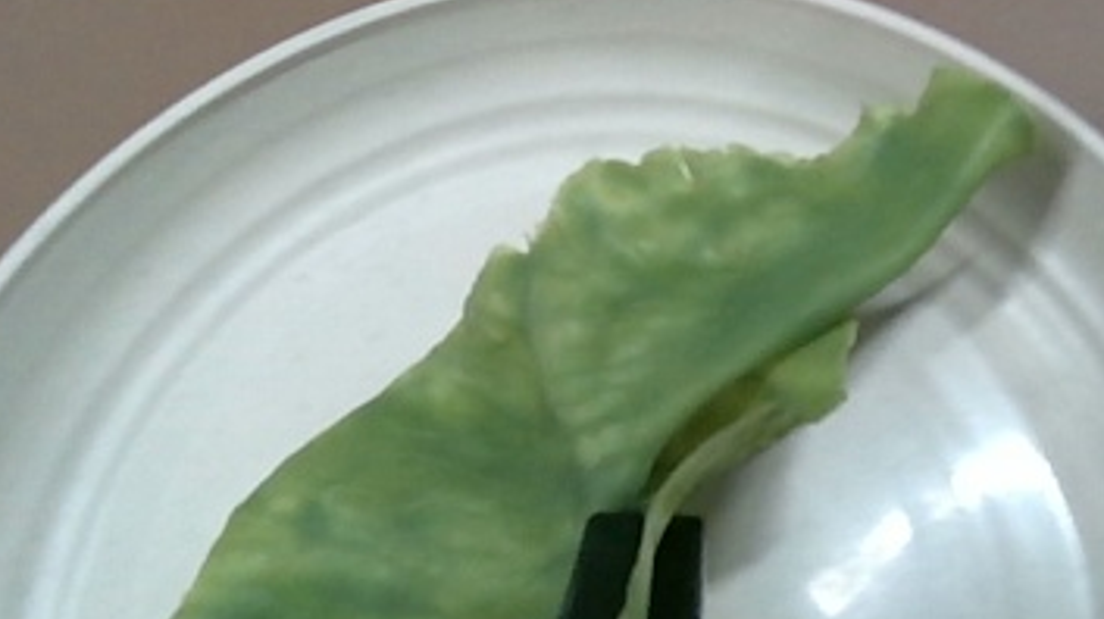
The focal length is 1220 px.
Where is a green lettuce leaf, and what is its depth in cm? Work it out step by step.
Position in the image: (623, 357)
Endpoints: (469, 297), (678, 508)
Size in the image = sqrt((678 - 469)^2 + (508 - 297)^2) = 297 px
Real size ≈ 4.3 cm
Depth = focal length * real size / size in the image = 1220 * 4.3 / 297 = 17.7 cm
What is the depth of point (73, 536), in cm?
17.3
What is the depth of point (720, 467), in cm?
17.2
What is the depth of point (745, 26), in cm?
20.1
